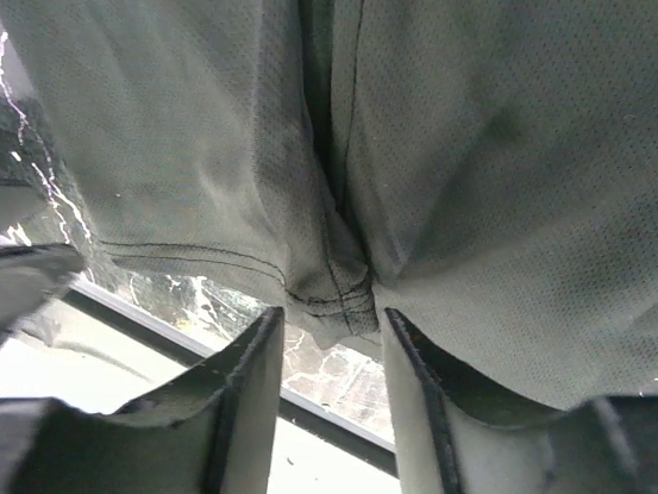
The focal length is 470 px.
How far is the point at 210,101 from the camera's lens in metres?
0.137

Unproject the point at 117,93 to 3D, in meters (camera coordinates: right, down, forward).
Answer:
(-0.070, -0.050, 0.154)

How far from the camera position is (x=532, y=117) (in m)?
0.108

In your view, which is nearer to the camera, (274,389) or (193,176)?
(274,389)

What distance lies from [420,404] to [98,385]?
382 mm

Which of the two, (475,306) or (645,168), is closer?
(645,168)

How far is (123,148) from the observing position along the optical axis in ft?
0.553

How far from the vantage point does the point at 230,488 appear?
7.3 cm

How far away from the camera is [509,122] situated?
0.363 feet

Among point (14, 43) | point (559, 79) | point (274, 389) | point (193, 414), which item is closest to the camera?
point (193, 414)

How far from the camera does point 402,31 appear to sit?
10.6cm

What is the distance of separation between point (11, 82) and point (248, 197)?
105 millimetres

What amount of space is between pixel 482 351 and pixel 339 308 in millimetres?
57

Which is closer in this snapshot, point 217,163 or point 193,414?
point 193,414

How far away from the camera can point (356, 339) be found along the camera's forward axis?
196mm

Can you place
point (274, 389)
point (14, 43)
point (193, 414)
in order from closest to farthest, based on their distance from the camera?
point (193, 414) < point (274, 389) < point (14, 43)

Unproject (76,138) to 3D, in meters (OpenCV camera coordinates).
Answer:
(-0.091, -0.039, 0.170)

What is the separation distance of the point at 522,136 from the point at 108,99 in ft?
0.428

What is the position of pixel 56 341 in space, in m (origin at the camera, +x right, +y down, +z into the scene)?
(-0.205, 0.071, 0.349)

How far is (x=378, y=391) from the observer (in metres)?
0.220

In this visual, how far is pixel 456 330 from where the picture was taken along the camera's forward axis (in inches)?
6.46

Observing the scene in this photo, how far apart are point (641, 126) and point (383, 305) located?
0.097 metres

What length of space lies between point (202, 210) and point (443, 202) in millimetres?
90
